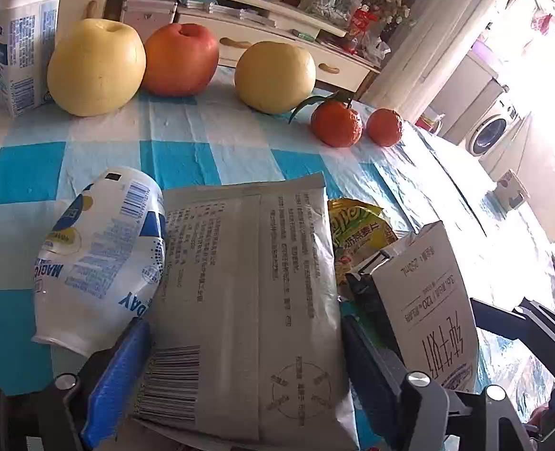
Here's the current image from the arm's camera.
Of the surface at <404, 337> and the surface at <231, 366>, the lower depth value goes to the surface at <231, 366>.
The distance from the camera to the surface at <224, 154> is 22 centimeters.
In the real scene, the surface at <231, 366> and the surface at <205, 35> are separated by 26 centimeters, point to point.
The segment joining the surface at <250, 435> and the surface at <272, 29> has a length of 145 centimeters.
